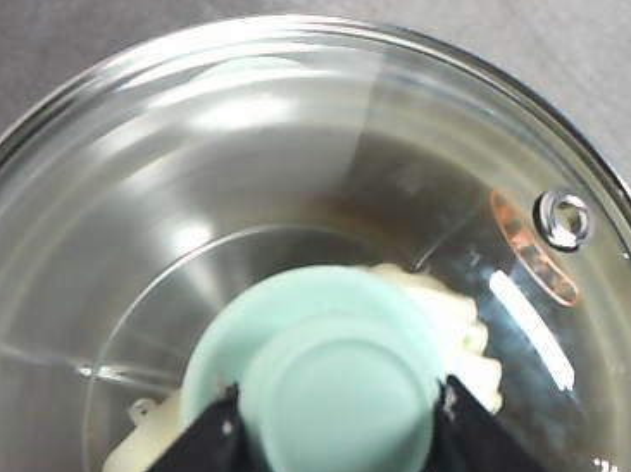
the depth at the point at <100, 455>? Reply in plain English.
17.8cm or so.
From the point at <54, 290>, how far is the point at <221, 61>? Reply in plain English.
About 5.9cm.
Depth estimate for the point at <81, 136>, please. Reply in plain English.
15.8cm or so.
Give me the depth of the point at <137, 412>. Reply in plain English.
Roughly 18.3cm from the viewpoint.
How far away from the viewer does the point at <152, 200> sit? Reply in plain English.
Maybe 17.2cm.
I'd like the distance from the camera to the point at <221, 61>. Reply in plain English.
Approximately 16.0cm.
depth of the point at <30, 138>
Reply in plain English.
The camera is 15.3cm from the point at <30, 138>.
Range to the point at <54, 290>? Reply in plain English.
Looks like 16.5cm.
